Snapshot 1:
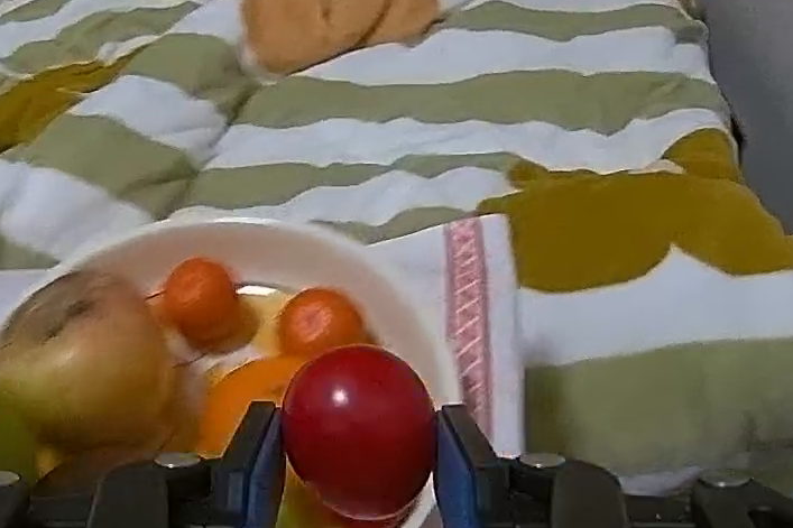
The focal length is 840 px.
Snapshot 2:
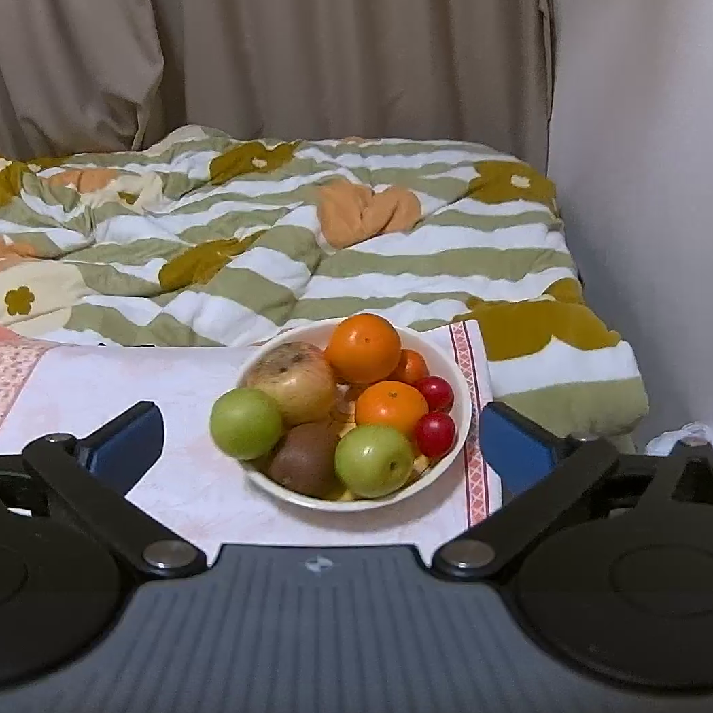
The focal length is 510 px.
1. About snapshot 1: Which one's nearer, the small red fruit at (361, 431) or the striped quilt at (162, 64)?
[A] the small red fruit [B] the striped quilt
[A]
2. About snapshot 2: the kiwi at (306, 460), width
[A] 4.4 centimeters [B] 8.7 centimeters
[A]
